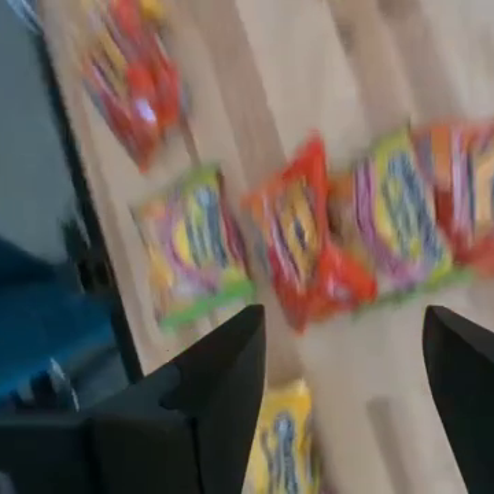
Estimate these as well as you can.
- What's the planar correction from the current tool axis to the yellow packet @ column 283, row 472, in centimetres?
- Left: 3 cm, then down: 26 cm
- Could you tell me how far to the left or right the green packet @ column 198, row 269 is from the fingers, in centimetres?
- Left: 12 cm
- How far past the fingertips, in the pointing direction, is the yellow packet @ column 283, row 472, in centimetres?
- About 20 cm
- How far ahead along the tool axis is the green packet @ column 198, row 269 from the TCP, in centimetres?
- About 30 cm
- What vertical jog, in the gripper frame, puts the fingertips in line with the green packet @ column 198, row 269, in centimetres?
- Down: 11 cm
